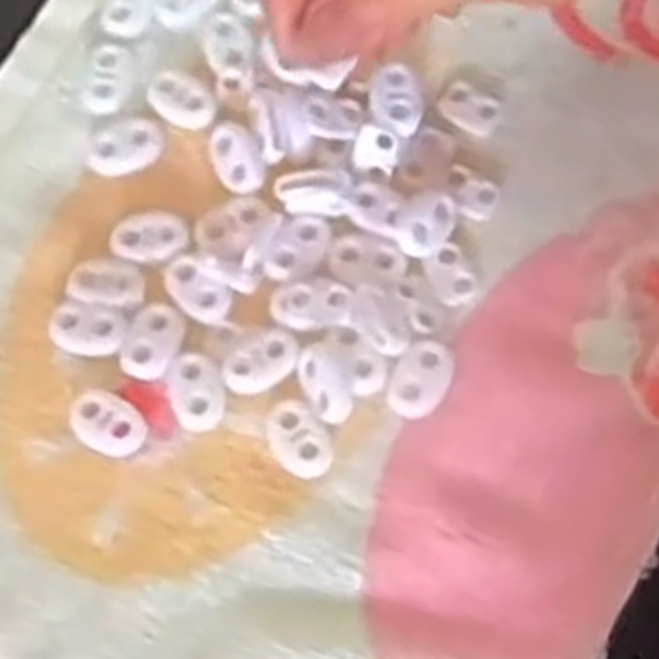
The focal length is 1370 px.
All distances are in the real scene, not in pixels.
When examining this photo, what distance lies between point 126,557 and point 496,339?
11.7 centimetres

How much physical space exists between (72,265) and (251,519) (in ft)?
0.304

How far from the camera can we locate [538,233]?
389 mm

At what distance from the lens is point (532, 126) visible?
1.314 ft

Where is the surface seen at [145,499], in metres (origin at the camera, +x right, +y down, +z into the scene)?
(-0.050, 0.046, 0.375)

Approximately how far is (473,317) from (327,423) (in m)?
0.051

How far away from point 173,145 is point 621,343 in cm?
14.2

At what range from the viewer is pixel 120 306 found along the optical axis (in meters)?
0.391

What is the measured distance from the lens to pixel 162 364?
38.5 centimetres

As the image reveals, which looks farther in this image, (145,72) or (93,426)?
(145,72)

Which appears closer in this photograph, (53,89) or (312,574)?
(312,574)

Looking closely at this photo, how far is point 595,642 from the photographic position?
13.85 inches

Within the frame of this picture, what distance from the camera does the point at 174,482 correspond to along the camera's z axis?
0.375 meters

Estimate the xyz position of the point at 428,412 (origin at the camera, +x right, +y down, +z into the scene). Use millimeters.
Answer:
(27, 23, 375)

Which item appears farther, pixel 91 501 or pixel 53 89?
pixel 53 89

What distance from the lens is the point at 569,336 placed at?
37.9 cm

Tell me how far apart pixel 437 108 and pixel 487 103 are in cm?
1.5

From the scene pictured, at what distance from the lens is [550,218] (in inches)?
15.40

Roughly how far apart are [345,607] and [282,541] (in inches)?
0.97

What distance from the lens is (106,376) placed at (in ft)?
1.267

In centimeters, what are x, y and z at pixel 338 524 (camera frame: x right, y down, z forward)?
(0.2, 5.3, 36.8)
